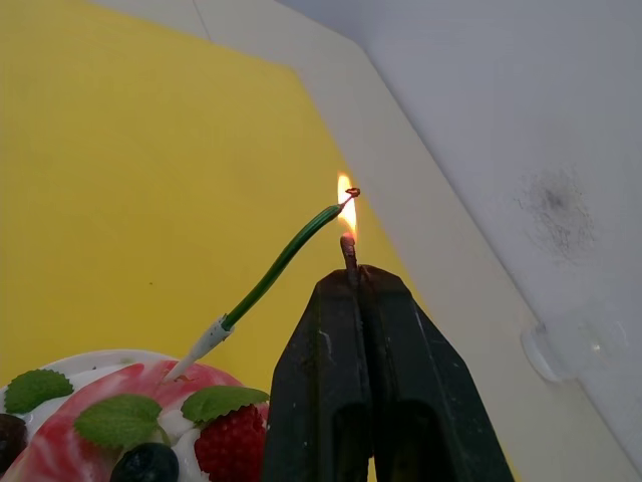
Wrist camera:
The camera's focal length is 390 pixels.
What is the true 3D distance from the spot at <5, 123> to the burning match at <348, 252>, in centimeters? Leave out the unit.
21.6
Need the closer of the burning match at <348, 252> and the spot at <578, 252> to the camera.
burning match at <348, 252>
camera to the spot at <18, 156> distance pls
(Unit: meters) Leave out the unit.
0.203
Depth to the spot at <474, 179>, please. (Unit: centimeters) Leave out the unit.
63.4
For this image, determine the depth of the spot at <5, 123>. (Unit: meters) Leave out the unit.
0.208
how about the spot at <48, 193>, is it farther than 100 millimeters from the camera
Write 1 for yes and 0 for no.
1
